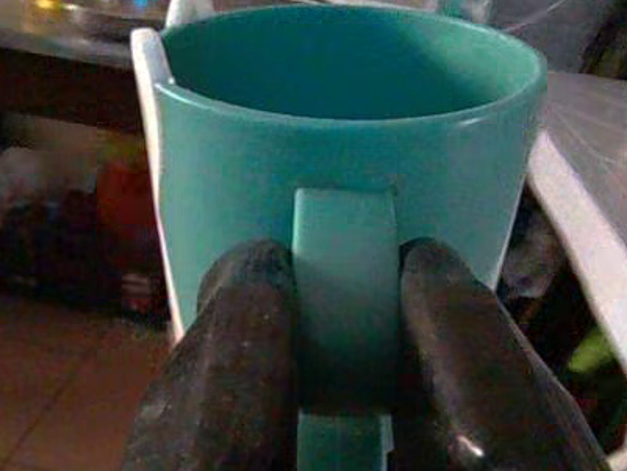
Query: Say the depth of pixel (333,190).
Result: approx. 9.5 cm
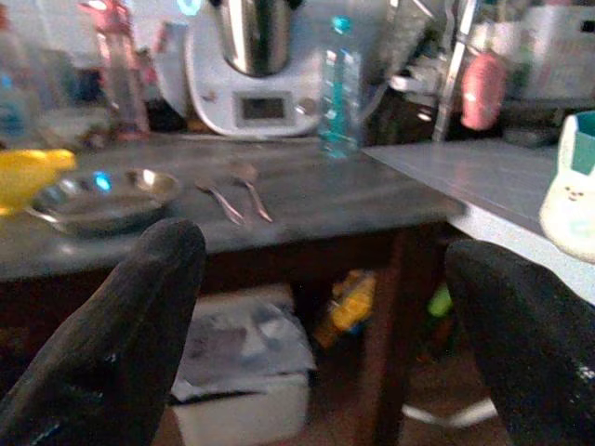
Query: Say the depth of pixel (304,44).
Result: approx. 82.2 cm
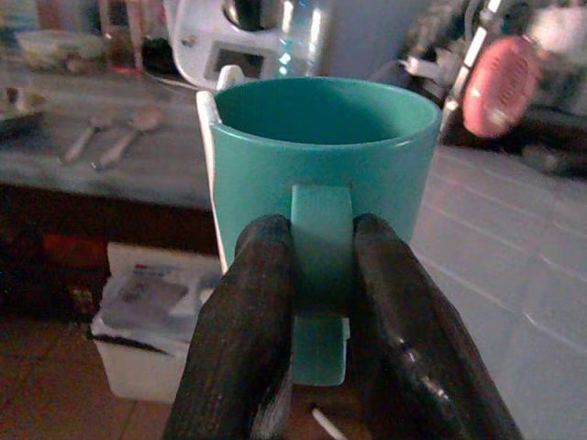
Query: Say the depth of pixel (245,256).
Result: approx. 7.4 cm
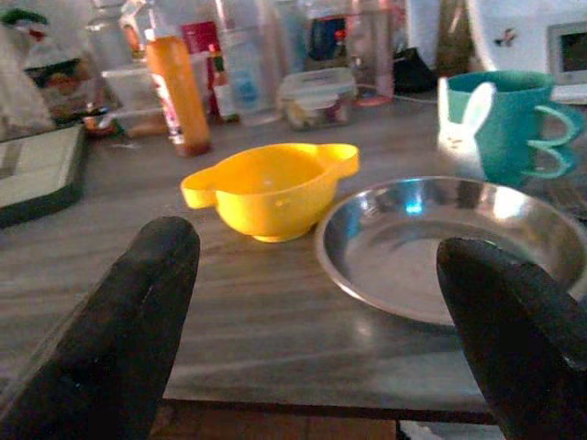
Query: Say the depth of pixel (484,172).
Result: approx. 28.2 cm
